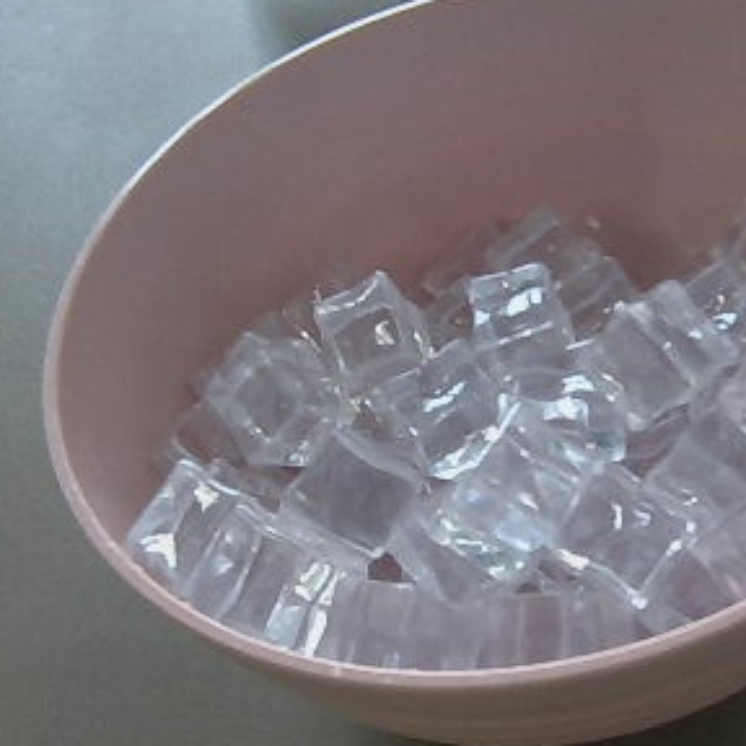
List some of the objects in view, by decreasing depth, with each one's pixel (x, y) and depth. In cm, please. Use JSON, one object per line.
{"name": "clear ice cube", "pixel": [519, 317], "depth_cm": 28.0}
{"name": "clear ice cube", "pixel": [371, 332], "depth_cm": 27.8}
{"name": "clear ice cube", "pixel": [449, 410], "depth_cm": 27.1}
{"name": "clear ice cube", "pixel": [275, 397], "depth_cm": 26.8}
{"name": "clear ice cube", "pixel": [586, 410], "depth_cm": 25.9}
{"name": "clear ice cube", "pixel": [659, 345], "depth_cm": 25.8}
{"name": "clear ice cube", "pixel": [353, 485], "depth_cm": 24.3}
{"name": "clear ice cube", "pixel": [454, 560], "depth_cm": 23.4}
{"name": "clear ice cube", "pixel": [172, 532], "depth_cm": 23.3}
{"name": "clear ice cube", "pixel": [265, 576], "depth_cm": 22.6}
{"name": "clear ice cube", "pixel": [617, 532], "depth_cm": 22.6}
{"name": "clear ice cube", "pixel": [371, 622], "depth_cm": 22.3}

